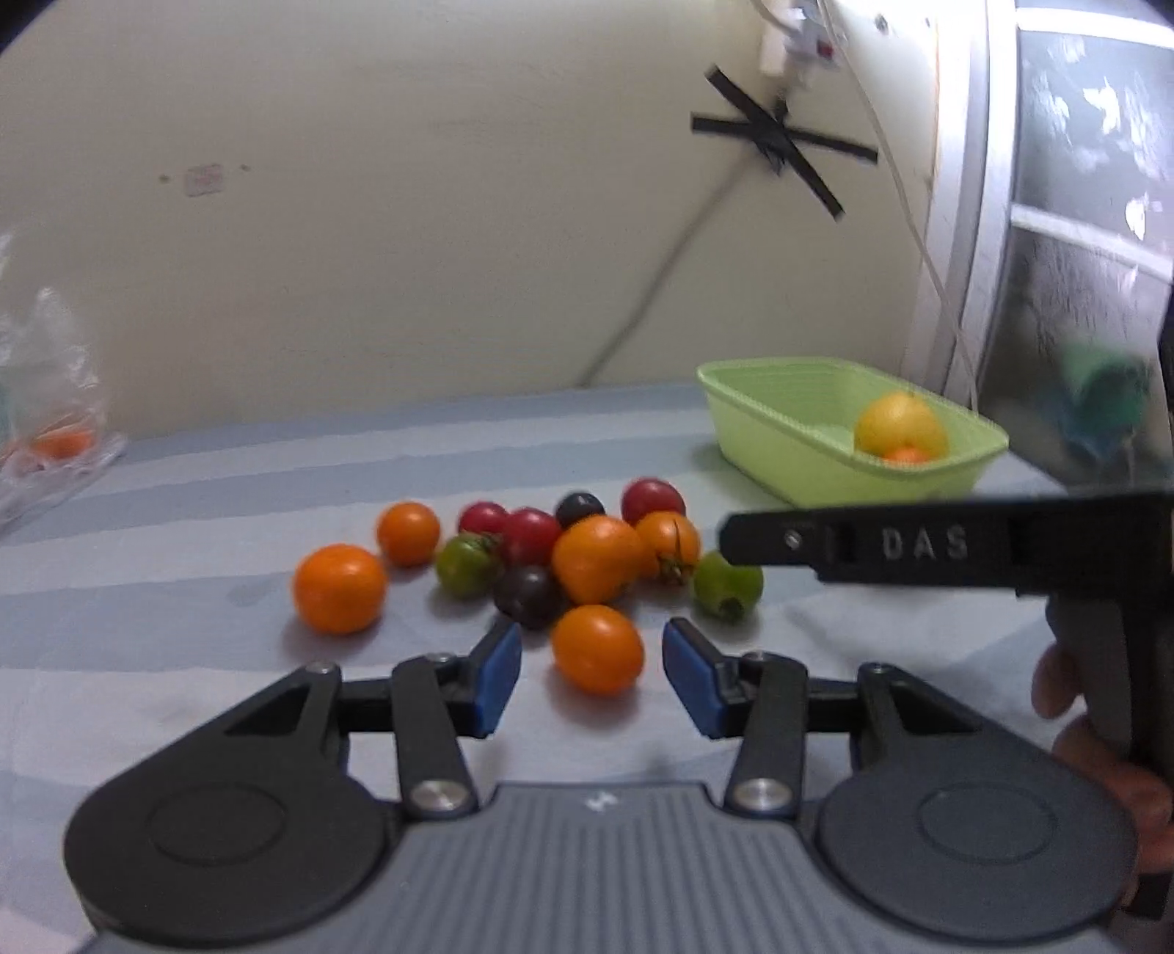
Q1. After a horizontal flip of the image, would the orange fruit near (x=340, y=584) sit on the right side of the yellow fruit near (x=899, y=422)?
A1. Yes.

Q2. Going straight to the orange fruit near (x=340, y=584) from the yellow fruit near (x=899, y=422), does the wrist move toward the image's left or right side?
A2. Left.

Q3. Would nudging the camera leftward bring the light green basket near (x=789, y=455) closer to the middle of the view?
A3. No.

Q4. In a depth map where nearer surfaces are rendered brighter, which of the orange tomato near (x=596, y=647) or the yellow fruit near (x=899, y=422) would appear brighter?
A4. The orange tomato.

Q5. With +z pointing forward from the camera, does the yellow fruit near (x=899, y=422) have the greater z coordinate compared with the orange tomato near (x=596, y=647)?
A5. Yes.

